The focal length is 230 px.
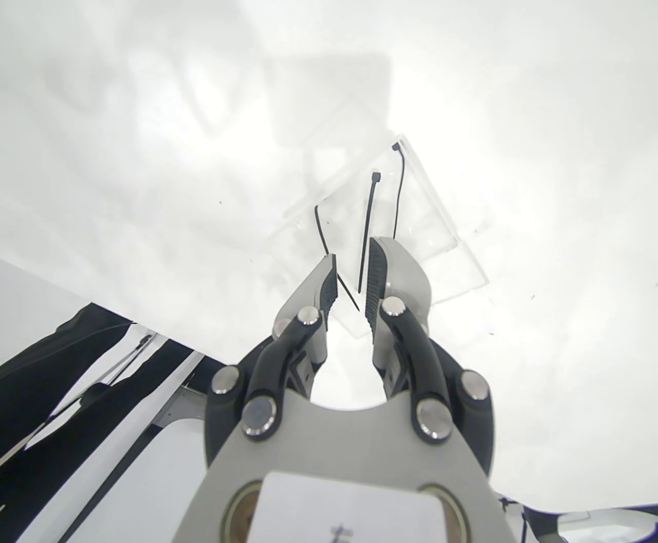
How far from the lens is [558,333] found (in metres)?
0.190

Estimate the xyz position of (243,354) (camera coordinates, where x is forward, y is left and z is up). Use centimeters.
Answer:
(24.6, 11.3, -10.9)

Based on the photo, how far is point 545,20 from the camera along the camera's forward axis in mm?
102

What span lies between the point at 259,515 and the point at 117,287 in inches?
10.36

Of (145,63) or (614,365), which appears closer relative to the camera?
(145,63)

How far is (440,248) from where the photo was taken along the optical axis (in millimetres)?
162

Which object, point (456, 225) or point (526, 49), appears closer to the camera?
point (526, 49)

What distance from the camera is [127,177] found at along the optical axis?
157mm

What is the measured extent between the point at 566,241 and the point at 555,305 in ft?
0.188

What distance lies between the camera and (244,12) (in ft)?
0.358

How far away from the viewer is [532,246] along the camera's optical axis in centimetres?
15.5

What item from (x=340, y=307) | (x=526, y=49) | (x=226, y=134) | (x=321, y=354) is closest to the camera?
(x=321, y=354)

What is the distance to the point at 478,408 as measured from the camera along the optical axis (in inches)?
2.44

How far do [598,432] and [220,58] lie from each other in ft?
1.583

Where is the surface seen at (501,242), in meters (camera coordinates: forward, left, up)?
(0.155, -0.104, 0.007)

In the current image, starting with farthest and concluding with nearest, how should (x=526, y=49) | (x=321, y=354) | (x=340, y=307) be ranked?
(x=340, y=307)
(x=526, y=49)
(x=321, y=354)

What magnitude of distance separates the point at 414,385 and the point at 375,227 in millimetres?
109

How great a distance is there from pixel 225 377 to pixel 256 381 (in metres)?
0.012

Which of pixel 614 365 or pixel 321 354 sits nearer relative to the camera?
pixel 321 354

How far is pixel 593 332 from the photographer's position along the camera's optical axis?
186 millimetres

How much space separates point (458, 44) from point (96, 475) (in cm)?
48.5

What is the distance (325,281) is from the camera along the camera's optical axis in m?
0.105

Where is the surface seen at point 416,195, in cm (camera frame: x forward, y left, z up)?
(14.5, -4.3, 3.7)
